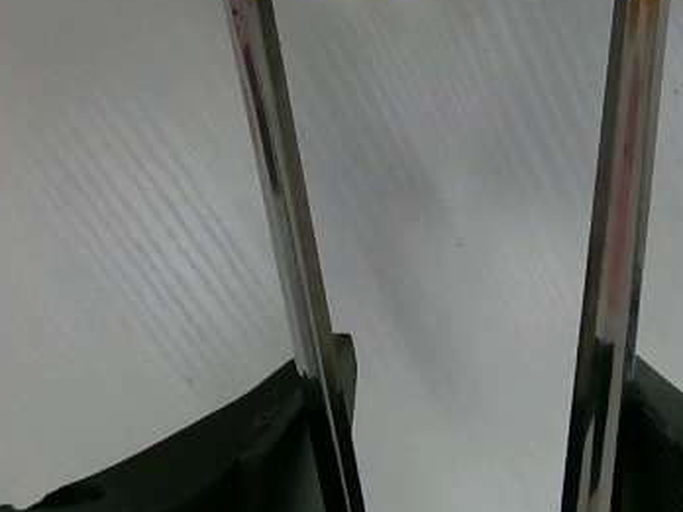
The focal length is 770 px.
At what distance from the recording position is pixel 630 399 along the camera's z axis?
0.350 feet

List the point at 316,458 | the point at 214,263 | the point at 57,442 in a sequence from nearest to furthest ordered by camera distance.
the point at 316,458
the point at 214,263
the point at 57,442

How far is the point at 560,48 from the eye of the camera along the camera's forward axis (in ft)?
0.612

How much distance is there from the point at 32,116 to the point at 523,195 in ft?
0.426

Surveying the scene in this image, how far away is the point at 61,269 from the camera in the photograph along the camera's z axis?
228mm

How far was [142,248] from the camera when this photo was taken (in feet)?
0.729

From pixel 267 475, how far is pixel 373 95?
4.96 inches

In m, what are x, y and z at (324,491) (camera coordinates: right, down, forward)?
(-0.002, 0.037, 0.123)

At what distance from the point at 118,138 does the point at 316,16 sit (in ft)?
0.203

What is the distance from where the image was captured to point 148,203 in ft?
0.711

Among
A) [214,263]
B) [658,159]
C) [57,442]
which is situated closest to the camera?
[658,159]

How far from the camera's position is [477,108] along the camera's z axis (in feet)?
0.640

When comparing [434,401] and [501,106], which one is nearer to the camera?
[501,106]

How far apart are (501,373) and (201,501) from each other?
6.26 inches

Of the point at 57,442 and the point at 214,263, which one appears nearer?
the point at 214,263

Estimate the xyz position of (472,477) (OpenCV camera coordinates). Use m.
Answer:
(0.041, 0.070, 0.237)

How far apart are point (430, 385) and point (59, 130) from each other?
0.403 feet

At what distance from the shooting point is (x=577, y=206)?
20.1 centimetres

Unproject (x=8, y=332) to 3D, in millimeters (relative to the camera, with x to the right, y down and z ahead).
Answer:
(-95, 22, 238)

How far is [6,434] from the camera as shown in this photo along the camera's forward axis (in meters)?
0.252

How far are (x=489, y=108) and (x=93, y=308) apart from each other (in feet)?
0.412

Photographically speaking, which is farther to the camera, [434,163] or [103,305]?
[103,305]

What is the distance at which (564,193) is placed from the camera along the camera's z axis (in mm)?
200
